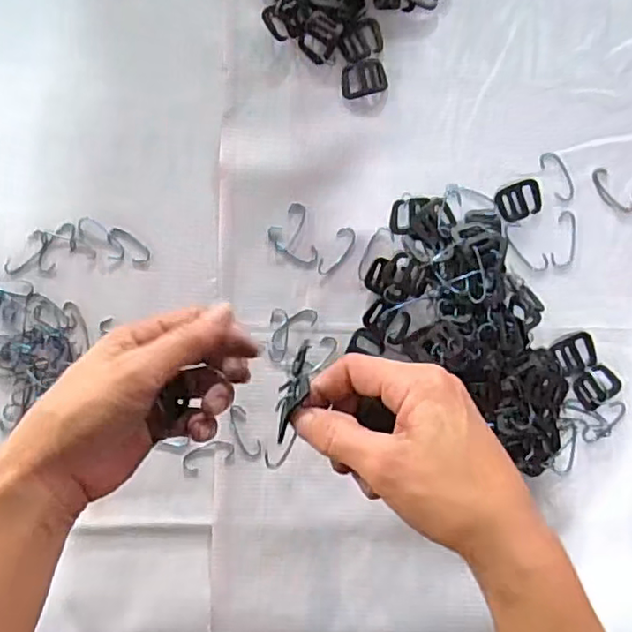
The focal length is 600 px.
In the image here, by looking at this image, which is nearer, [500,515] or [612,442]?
[500,515]

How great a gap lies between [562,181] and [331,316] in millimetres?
193

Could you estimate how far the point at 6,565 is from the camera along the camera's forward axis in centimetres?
24.9

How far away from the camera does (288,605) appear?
0.429m

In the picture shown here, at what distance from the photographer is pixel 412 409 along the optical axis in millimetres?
258

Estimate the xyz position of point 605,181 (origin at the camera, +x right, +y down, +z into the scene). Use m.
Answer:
(0.208, -0.097, 0.434)

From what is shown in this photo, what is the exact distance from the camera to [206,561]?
1.410 feet

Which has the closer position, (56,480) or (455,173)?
(56,480)

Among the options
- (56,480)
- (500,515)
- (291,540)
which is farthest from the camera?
(291,540)

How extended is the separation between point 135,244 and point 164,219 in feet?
0.090

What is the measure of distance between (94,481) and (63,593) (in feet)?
0.687

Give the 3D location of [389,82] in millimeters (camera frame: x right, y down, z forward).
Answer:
(53, -168, 435)

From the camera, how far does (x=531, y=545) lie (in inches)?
9.20

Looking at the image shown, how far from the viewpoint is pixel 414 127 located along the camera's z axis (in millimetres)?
433

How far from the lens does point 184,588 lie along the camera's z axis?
43.0 cm

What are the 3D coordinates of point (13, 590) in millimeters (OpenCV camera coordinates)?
(-127, 115, 253)

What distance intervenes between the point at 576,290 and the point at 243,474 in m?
0.274

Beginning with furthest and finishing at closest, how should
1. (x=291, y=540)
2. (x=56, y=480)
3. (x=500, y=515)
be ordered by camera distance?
(x=291, y=540) > (x=56, y=480) > (x=500, y=515)

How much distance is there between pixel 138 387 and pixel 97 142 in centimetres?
23.7

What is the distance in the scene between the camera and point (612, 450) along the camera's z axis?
17.05 inches

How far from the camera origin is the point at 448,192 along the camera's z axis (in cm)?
43.3

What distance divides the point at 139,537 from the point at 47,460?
19.9cm
